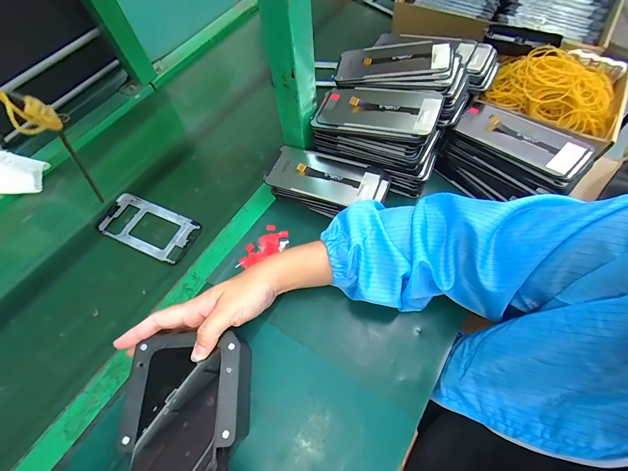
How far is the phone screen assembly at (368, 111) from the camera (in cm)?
41.4
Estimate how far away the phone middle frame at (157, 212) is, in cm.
47.4
